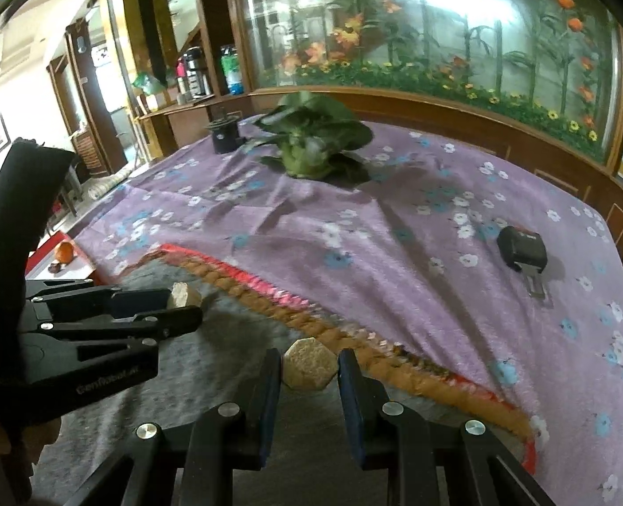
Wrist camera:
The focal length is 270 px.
Could you estimate how far the mat at pixel x=222, y=363 is from the camera? Roughly is fine. -> around 169mm
How much distance separates the camera from the point at x=100, y=363? Roughly is fine. -> around 75mm
Where along the depth axis is the point at x=150, y=97, counting from the camera? Roughly is fine. -> around 1494mm
The point at x=390, y=112 — depth? Roughly is fine. -> around 1025mm
What's the distance between the point at x=123, y=129 and the mat at pixel x=222, y=363? Roughly is fine. -> around 4585mm
Which is more close to camera, the point at x=123, y=129 or the point at x=409, y=429? -> the point at x=409, y=429
